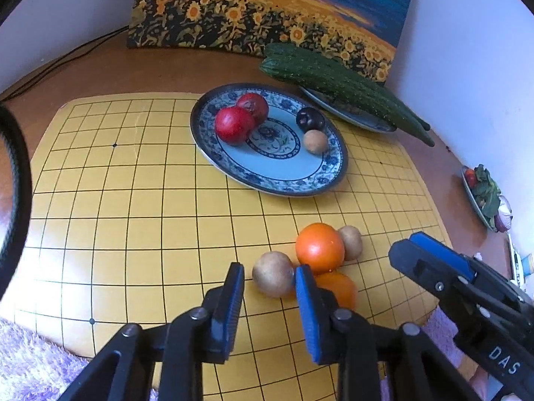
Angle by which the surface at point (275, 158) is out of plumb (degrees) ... 89
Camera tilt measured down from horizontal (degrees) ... 53
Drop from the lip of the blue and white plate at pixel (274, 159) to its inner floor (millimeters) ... 12
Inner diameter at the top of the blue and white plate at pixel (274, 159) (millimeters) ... 137
